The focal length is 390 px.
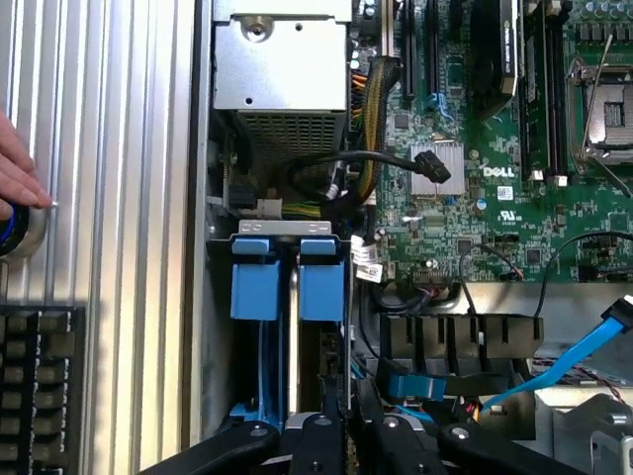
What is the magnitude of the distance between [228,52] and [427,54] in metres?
0.216

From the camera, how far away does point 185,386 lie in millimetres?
344

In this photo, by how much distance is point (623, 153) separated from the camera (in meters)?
0.328

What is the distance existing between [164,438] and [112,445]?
1.79 inches

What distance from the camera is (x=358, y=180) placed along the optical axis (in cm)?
25.7

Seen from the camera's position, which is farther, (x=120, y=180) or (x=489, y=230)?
(x=120, y=180)

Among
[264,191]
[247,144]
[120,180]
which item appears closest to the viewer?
[247,144]

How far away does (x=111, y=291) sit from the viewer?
1.130 ft

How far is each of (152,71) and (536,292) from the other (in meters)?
0.402

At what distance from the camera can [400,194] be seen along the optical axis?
12.95 inches

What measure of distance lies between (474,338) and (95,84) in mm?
388

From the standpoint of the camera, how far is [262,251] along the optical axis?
18.3 cm

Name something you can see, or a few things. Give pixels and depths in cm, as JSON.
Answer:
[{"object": "disk", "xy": [20, 230], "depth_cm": 32.3}]

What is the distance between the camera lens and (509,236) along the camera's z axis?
12.63 inches

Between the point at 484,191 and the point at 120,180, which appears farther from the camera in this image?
the point at 120,180

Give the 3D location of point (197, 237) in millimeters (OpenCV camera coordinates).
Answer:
(-53, -2, 174)

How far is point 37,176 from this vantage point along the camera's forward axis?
1.134 ft

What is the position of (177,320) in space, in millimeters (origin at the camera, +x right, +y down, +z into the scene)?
(-122, 69, 344)
